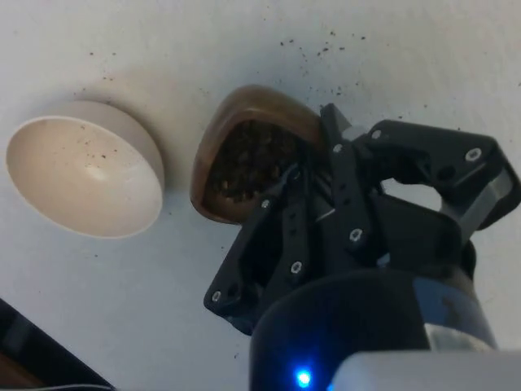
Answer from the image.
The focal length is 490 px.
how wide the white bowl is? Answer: 11.6 cm.
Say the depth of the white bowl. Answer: 42.9 cm.
